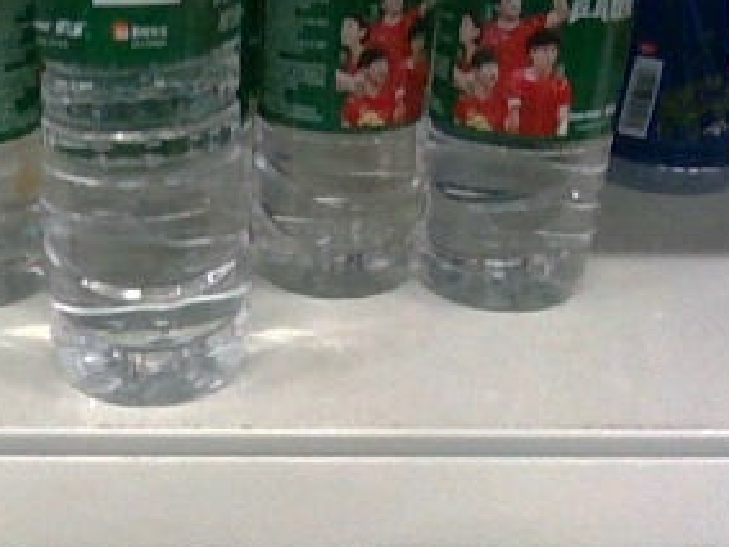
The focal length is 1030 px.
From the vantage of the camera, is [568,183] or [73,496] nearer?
[73,496]

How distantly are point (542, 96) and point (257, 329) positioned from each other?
118 millimetres

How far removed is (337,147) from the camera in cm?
35.2

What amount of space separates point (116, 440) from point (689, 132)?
324 mm

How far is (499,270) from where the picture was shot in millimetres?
371

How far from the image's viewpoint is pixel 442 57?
35.2 centimetres

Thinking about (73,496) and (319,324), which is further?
(319,324)

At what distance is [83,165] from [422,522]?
0.448ft

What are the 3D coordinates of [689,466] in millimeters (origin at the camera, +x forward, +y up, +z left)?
(303, -56, -91)

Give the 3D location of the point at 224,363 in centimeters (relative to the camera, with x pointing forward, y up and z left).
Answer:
(31.0, -2.8, 4.3)

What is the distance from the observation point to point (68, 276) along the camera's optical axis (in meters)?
0.286

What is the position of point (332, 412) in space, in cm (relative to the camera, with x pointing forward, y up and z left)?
(30.3, -4.1, 1.0)

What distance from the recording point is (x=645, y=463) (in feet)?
0.987

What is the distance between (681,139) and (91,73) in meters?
0.325

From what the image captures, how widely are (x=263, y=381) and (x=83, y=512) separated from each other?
2.78 inches

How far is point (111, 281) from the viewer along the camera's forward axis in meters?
0.282

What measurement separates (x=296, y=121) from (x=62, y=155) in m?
0.102

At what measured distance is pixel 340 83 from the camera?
1.119 feet

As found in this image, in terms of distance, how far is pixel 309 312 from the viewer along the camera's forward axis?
365 millimetres

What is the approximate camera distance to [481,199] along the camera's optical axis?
14.19 inches

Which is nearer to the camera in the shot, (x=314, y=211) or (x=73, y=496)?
(x=73, y=496)
